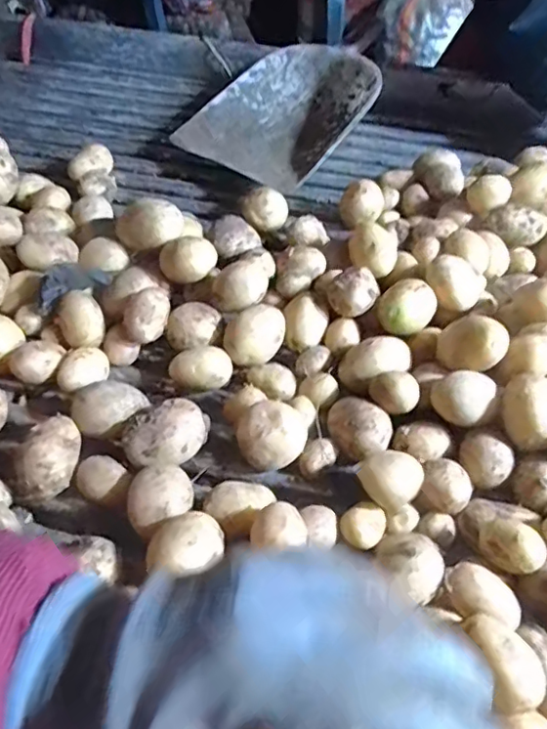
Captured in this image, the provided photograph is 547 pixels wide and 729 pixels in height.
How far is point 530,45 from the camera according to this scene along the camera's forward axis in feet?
1.963

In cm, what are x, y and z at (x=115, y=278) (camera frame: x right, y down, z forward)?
(-14.9, -8.0, 52.8)

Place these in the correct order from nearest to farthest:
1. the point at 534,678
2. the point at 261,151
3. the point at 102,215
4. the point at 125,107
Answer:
the point at 534,678
the point at 102,215
the point at 261,151
the point at 125,107

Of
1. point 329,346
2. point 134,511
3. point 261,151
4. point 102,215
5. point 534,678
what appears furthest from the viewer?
point 261,151

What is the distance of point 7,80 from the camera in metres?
0.834

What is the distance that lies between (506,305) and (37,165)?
1.914ft

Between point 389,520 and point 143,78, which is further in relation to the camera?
point 143,78

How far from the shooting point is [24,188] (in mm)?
612

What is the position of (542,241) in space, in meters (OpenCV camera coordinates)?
(0.271, -0.123, 0.565)

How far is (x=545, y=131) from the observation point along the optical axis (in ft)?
2.463

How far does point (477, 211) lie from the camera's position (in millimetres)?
577

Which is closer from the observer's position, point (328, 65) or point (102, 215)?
point (102, 215)

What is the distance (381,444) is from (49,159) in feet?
1.898

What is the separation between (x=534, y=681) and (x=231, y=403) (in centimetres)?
27.5

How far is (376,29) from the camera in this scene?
2.361 feet

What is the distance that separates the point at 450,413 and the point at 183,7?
197.9 cm

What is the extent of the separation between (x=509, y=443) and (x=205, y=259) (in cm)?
29.7

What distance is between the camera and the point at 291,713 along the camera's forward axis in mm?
175

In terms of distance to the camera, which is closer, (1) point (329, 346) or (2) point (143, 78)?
(1) point (329, 346)

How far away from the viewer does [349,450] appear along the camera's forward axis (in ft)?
1.402

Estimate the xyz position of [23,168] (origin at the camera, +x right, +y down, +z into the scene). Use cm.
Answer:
(-31.3, -24.5, 70.3)

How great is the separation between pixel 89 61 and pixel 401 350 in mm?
688

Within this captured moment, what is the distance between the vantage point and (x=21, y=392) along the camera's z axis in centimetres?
50.1
